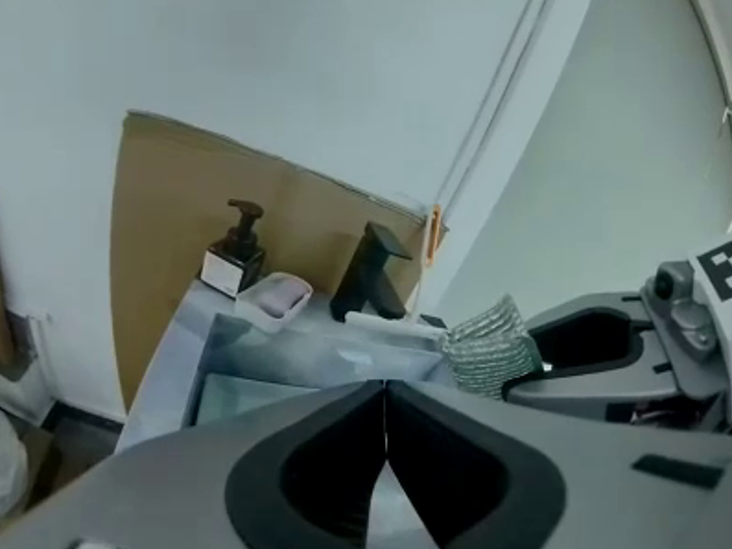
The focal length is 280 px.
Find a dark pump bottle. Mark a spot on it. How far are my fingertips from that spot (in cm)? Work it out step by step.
Where the fingertips would meet: pixel (396, 375), depth ≈ 11.0 cm
Dark pump bottle: pixel (240, 249), depth ≈ 38.0 cm
Ahead = object depth − fingertip depth = 38.0 − 11.0 = 27.0 cm
Right of the fingertips ≈ -20.6 cm
Down from the fingertips ≈ -5.0 cm
Distance = √(ahead² + right² + down²) = √(27.0² + (-20.6)² + (-5.0)²) = 34.3 cm
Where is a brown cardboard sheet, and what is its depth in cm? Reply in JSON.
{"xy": [179, 175], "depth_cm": 39.7}
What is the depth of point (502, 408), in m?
0.076
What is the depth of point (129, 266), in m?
0.430
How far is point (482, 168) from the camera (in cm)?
53.3
